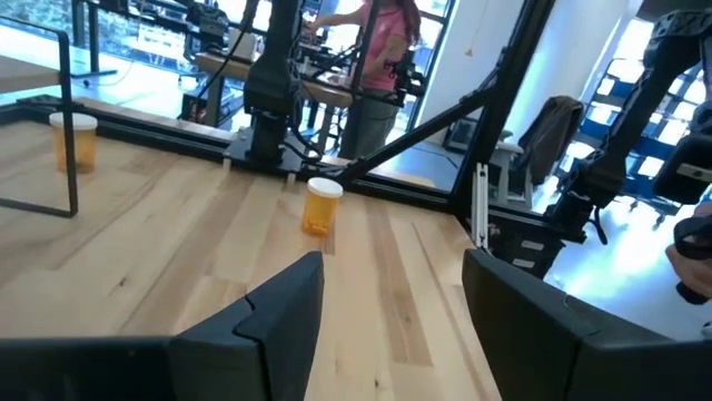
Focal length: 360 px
Q: Relative to the TCP, is the white cap at column 327, row 188 off to the right?
A: No
Q: Distance the end effector must still advance to draw level with the white cap at column 327, row 188? (Unit: centimeters) A rough figure will do. Write numbers in words.
A: Thirty-four centimetres
